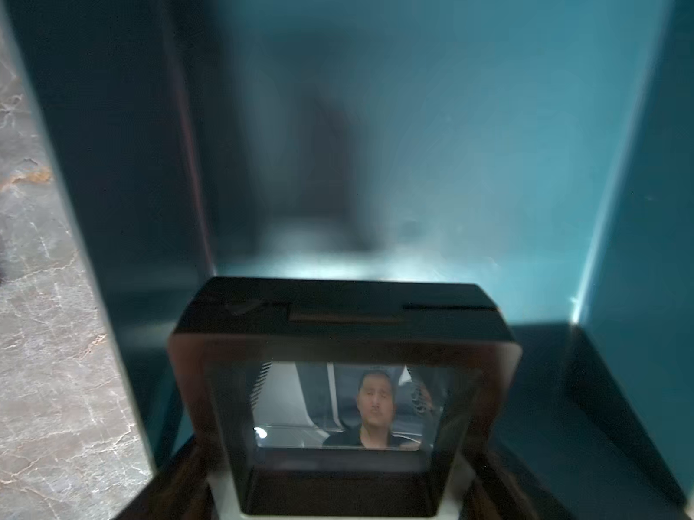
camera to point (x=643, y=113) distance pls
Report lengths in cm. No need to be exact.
11
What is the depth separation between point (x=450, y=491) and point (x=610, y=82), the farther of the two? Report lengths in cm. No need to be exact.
4
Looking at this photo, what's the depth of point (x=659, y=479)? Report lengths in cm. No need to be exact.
12
